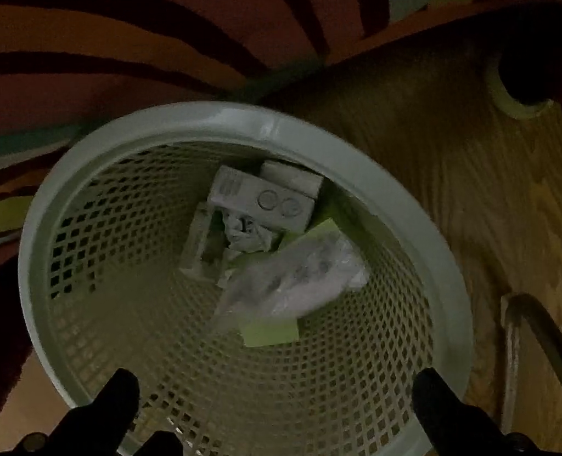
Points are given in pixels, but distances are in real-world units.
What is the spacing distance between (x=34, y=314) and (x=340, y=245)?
0.220 meters

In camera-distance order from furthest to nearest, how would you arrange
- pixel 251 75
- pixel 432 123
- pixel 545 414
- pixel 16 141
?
pixel 545 414 > pixel 432 123 > pixel 251 75 > pixel 16 141

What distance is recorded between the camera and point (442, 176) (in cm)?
33.3

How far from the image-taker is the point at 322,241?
26.1 centimetres

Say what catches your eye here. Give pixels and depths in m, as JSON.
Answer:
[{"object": "wooden table", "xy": [547, 223], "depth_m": 0.320}]

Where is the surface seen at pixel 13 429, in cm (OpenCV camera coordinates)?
(-84.5, 58.8, 65.6)

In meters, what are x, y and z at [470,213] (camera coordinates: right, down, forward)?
(0.212, -0.023, 0.336)

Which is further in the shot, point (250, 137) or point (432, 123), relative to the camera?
point (432, 123)

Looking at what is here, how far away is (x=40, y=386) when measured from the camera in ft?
1.796

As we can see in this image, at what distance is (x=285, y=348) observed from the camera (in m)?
0.291

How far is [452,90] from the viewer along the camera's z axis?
0.306 m

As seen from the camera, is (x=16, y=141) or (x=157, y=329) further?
(x=157, y=329)

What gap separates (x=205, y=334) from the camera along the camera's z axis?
0.297m

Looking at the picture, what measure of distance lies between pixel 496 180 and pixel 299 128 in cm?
31.5

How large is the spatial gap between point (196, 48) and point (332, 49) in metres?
0.091

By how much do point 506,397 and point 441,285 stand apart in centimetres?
41.9

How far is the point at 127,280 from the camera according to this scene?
0.815 feet

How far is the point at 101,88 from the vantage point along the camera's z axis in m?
0.101
